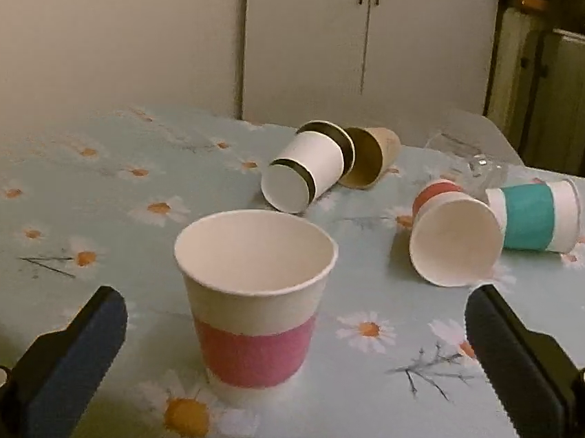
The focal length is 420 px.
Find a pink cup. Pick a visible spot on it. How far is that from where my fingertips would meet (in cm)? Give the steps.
Where the fingertips would meet: at (295, 292), depth ≈ 12.9 cm
Pink cup: at (272, 260), depth ≈ 21.2 cm
Forward = object depth − fingertip depth = 21.2 − 12.9 = 8.3 cm
Right of the fingertips ≈ -1.1 cm
Down from the fingertips ≈ 0.7 cm
Distance = √(forward² + right² + down²) = √(8.3² + (-1.1)² + 0.7²) = 8.4 cm
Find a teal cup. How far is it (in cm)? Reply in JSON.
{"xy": [540, 216], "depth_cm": 33.0}
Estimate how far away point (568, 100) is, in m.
0.996
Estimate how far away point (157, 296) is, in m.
0.287
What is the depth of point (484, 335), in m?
0.097
